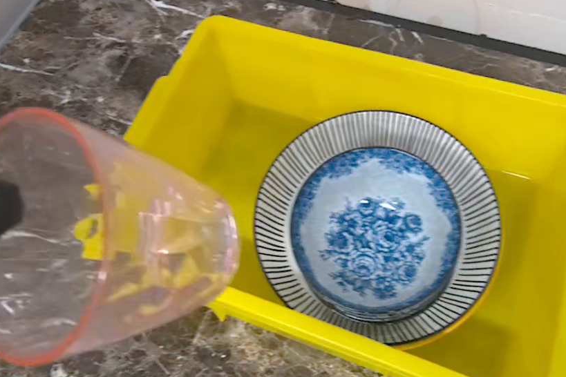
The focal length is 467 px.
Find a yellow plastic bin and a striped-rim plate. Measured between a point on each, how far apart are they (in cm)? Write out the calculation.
Yellow plastic bin: pixel (366, 56), depth ~ 40.4 cm
Striped-rim plate: pixel (271, 214), depth ~ 40.4 cm
Gap in the image plane ~ 15.3 cm
Depth gap = 40.4 - 40.4 = 0.0 cm
Straight-line distance = sqrt(gap in the image plane**2 + depth gap**2) = sqrt(15.3**2 + 0.0**2) = 15.3 cm
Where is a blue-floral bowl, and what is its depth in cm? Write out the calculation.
Position in the image: (373, 235)
Opposite edges: (264, 179), (496, 267)
Apparent span = sqrt((496 - 264)**2 + (267 - 179)**2) = 248 px
Actual span ~ 20.3 cm
Depth = focal length * actual span / apparent span = 467 * 20.3 / 248 = 38.2 cm
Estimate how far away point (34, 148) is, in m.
0.179
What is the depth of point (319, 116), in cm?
48.2
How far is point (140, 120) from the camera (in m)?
0.401
